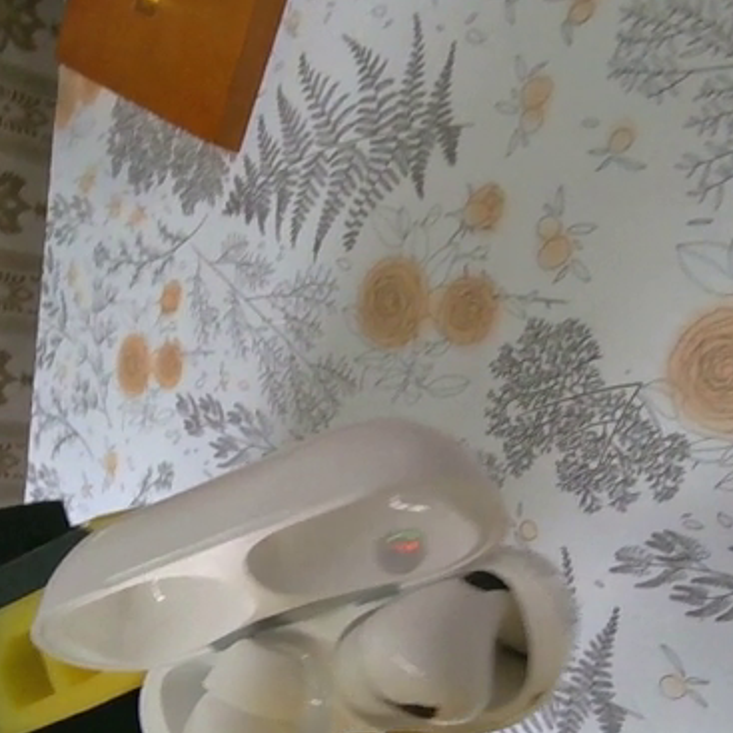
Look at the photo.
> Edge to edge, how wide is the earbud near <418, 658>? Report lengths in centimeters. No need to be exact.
Probably around 2 centimeters.
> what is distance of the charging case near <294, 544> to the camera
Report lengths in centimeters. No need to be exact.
Depth: 8 centimeters.
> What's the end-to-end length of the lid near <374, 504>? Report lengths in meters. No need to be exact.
I make the lid near <374, 504> about 0.05 meters.
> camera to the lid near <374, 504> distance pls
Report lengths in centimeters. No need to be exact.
It's roughly 8 centimeters from the lens.
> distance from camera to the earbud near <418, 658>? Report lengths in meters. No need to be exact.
Close to 0.09 meters.
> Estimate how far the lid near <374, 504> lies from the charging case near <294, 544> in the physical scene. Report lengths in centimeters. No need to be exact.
Around 1 centimeter.
